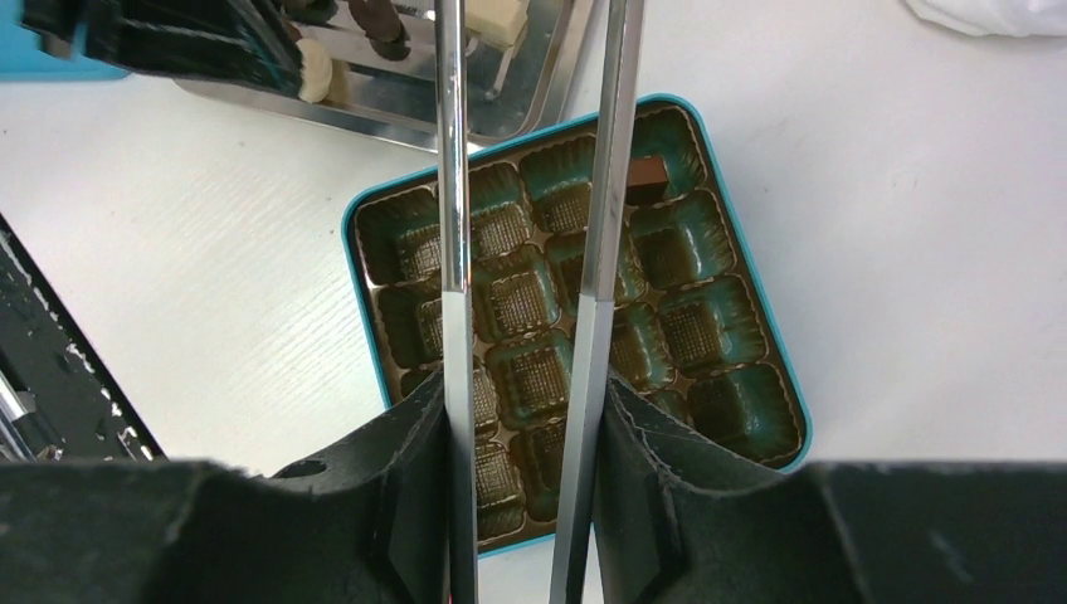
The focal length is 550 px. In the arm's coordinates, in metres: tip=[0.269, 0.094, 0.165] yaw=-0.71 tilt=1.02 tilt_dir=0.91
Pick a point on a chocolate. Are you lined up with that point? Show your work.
Chocolate: pixel (646, 181)
Where the gripper would land if lowered vertically: (549, 371)
Gap right in the image ≈ 0.050 m
Gap up in the image ≈ 0.092 m
Image right, in the arm's axes = (cos(yaw), sin(yaw)) = (cos(-0.71), sin(-0.71)) = (0.758, -0.652)
Image up, in the arm's axes = (-sin(yaw), cos(yaw)) = (0.652, 0.758)
Move = gap right × image right + gap up × image up = 0.050 × (0.758, -0.652) + 0.092 × (0.652, 0.758) = (0.098, 0.037) m
Target = tip + move = (0.269, 0.094) + (0.098, 0.037) = (0.367, 0.131) m
Length of the move = √(0.098² + 0.037²) = 0.105 m
Lined up (within 0.02 m)? 0.105 ≥ 0.02, so no
